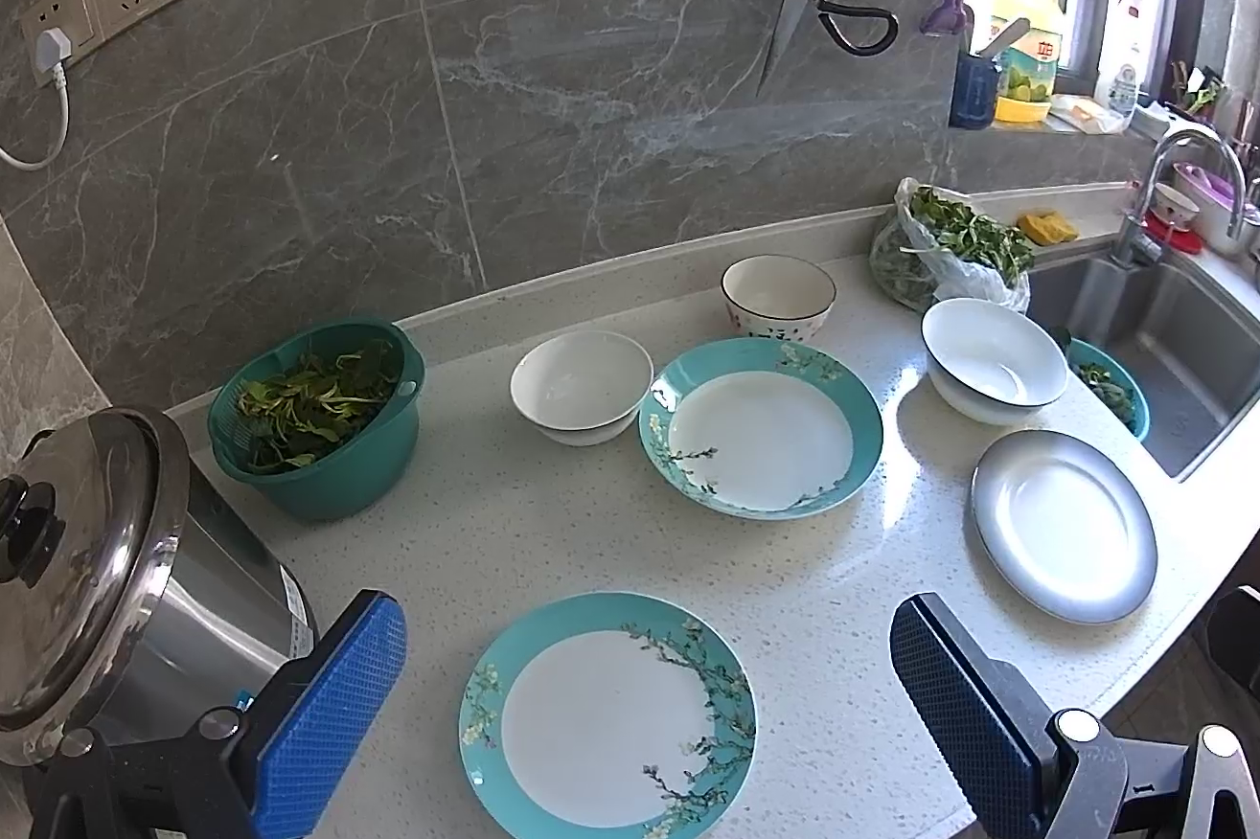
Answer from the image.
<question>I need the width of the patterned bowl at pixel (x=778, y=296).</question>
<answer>About 0.160 metres.</answer>
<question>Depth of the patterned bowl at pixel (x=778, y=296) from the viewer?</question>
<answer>About 0.824 metres.</answer>
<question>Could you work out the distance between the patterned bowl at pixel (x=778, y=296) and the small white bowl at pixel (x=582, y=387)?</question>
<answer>About 0.318 metres.</answer>
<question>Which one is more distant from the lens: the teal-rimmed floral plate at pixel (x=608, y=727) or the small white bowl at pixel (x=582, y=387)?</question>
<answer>The small white bowl.</answer>
